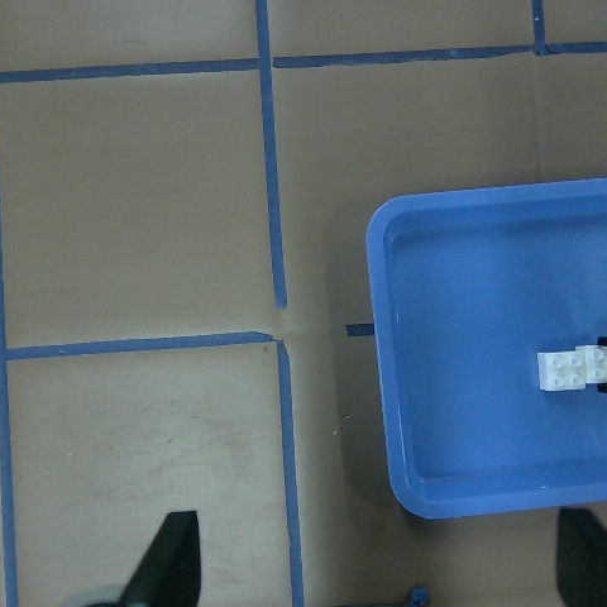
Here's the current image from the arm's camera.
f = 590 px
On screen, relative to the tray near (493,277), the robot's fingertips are lower.
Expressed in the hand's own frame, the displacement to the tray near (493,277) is 12.3 cm right, 4.2 cm up and 36.1 cm forward.
